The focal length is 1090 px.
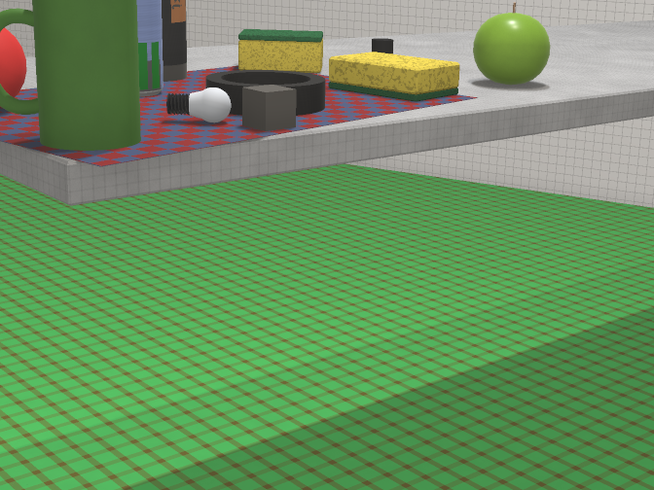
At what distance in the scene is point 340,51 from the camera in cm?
133.9

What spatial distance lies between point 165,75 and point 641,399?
1.156 metres

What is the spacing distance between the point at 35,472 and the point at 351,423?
492mm

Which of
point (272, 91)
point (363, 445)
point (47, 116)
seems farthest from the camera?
point (363, 445)

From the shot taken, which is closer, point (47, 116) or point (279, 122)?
point (47, 116)

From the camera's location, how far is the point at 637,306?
2327 mm

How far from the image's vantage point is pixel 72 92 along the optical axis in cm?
73.2

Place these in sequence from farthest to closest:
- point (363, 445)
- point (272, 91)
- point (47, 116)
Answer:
point (363, 445) → point (272, 91) → point (47, 116)

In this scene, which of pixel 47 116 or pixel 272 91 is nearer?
pixel 47 116

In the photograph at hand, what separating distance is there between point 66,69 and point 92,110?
3.1 centimetres

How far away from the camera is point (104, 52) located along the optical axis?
72.9cm

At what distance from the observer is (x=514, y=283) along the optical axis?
2463 mm

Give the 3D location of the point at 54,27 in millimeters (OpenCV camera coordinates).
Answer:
(-178, -142, 722)

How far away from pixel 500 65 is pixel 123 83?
0.448 meters

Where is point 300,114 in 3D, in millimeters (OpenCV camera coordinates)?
(-22, -107, 894)

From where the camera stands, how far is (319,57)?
3.720ft

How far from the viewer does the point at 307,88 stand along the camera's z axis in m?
0.893

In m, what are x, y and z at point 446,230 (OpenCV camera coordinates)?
(0.314, -0.037, 2.872)

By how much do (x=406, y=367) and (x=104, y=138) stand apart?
1314 millimetres

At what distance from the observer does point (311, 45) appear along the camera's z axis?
1.130 meters

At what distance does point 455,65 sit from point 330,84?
120mm

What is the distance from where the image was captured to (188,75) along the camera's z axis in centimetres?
110.1
